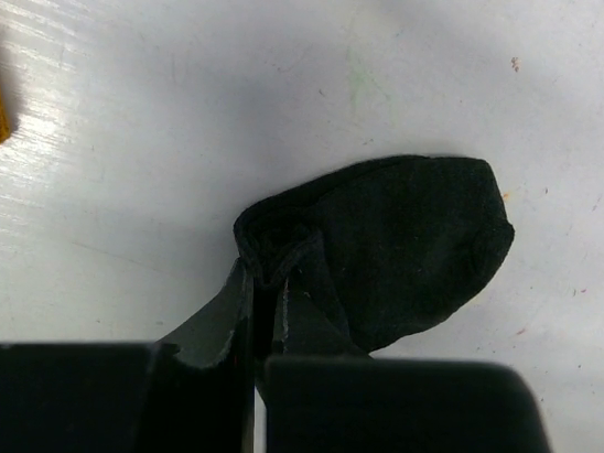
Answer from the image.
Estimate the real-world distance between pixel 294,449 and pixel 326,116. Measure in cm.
12.9 cm
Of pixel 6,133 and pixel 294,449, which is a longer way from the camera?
pixel 6,133
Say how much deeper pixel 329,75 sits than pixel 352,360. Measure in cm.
10.7 cm
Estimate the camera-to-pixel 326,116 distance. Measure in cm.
14.7 cm
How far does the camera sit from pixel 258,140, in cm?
14.3 cm
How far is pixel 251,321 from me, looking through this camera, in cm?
9.1 cm
